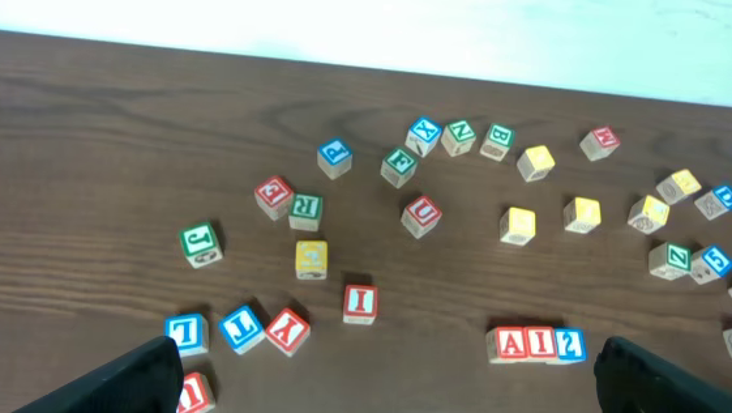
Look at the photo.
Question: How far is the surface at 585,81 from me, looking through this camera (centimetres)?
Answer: 60.0 cm

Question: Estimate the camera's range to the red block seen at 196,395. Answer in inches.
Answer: 14.0 in

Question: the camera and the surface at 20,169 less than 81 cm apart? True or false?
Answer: true

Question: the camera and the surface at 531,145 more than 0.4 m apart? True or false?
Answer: true

